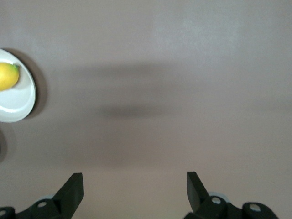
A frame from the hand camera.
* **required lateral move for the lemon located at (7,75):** left
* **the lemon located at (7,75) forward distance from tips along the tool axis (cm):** 28.0
